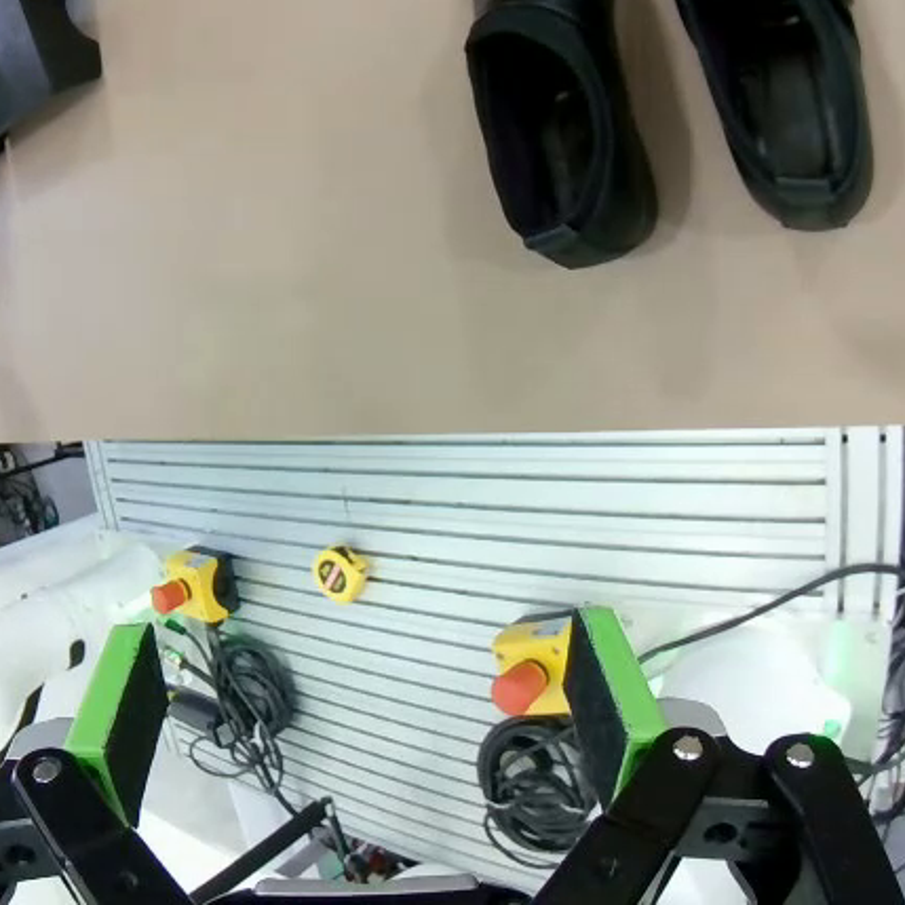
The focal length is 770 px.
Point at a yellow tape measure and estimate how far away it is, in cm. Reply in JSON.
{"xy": [340, 572], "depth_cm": 80.7}
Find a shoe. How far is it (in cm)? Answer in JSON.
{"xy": [551, 98], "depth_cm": 38.9}
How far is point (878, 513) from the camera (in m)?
0.459
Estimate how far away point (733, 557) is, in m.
0.542
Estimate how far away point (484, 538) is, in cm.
69.8
